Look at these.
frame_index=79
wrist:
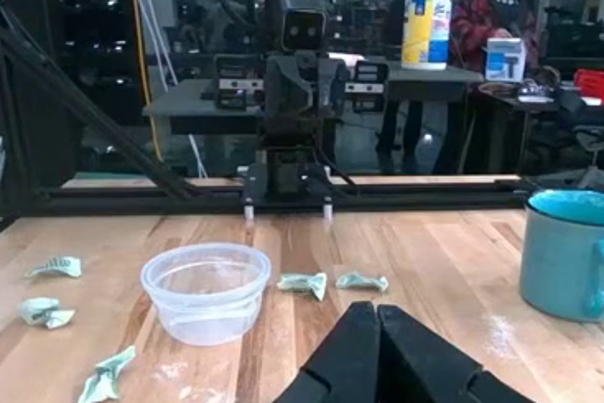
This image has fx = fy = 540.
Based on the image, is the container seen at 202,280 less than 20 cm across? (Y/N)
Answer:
Y
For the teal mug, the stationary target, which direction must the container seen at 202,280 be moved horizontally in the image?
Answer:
Right
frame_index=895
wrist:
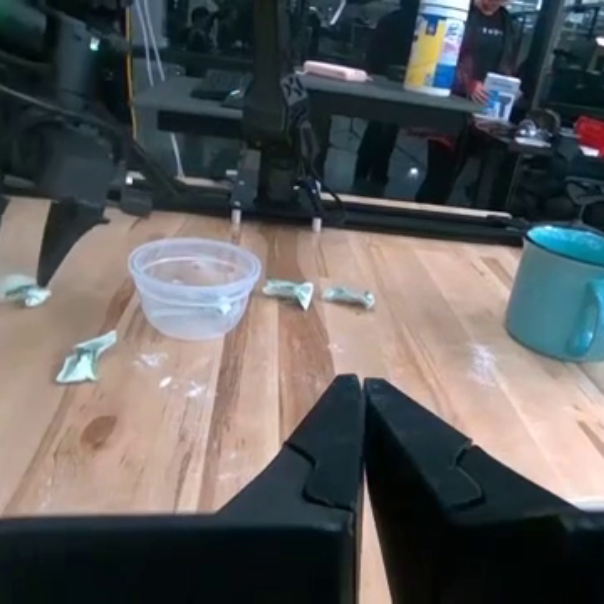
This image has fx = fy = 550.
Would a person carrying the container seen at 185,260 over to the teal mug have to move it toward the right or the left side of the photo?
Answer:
Right
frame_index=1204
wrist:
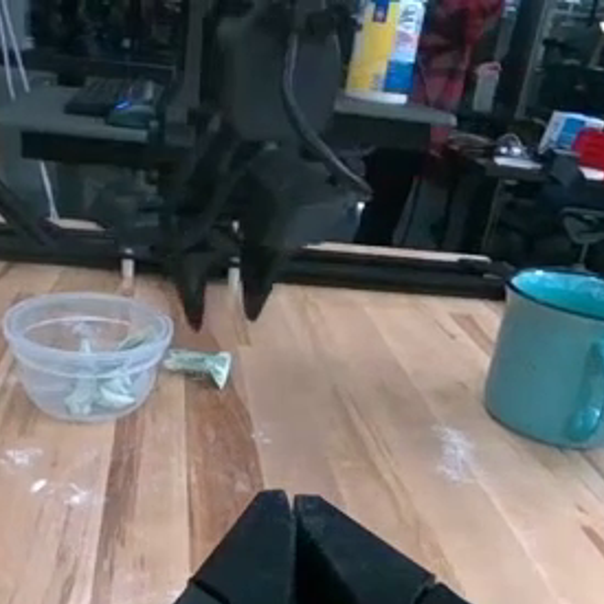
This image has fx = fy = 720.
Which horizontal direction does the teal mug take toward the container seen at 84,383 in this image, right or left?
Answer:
Left
